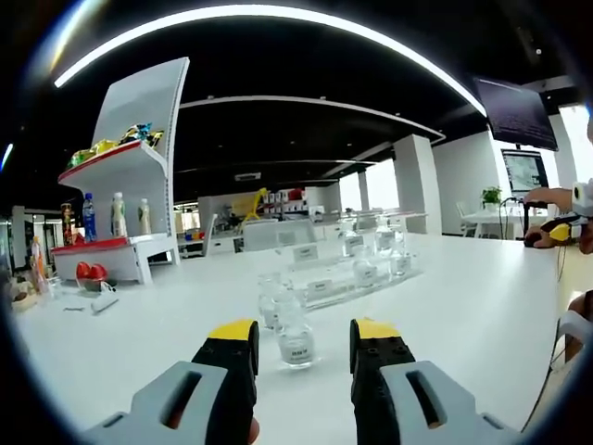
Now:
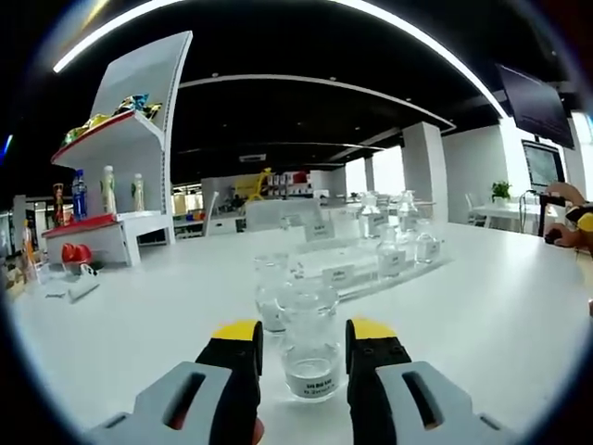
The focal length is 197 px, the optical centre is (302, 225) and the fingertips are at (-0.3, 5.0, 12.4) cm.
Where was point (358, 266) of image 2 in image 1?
[337, 280]
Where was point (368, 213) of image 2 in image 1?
[345, 237]
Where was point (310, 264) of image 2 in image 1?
[298, 280]
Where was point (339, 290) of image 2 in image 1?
[322, 298]
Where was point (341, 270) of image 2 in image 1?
[322, 283]
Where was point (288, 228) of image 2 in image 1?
[280, 251]
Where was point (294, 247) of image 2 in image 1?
[285, 266]
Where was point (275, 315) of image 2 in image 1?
[273, 316]
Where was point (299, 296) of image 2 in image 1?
[290, 303]
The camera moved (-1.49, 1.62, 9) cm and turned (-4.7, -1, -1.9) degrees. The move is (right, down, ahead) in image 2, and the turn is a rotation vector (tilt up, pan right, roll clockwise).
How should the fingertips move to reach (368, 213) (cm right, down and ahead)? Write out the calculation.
Same point in image 1: (345, 237)
Lens distortion: too large to triangulate
Depth by eye ≈ 34.8 cm
Right of the camera ≈ 12.1 cm
Down from the camera ≈ -2.3 cm
From the fingertips = (right, down, depth) - fingertips = (12.1, -2.3, 34.8) - (-0.3, 5.0, 12.4) = (12.4, -7.3, 22.4) cm
Would closing now pinch that exact spot? no
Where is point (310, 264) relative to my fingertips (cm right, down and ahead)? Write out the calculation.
Same point in image 1: (298, 280)
Lens distortion: small
Without the rotation = (298, 280) rotated by (4.7, 1, 1.9) degrees = (300, 263)
Disparity in x = 300 - 310 = -10 px
Pixels from centre = 300 - 302 = -2 px
Depth = (focal length · move right - pixels from centre · move ahead) / disparity = (197 · (-1.49) - (-2) · 9) / (-10) = (-293.53 - (-18)) / (-10) = -275.53 / (-10) = 27.6 cm
Right of the camera = (x - centre x) · depth / focal length = (310 - 302) · 27.6 / 197 = 1.1 cm
Down from the camera = (y - centre y) · depth / focal length = (264 - 225) · 27.6 / 197 = 5.5 cm
From the fingertips = (right, down, depth) - fingertips = (1.1, 5.5, 27.6) - (-0.3, 5.0, 12.4) = (1.4, 0.5, 15.2) cm
Would closing now pinch that exact spot? no
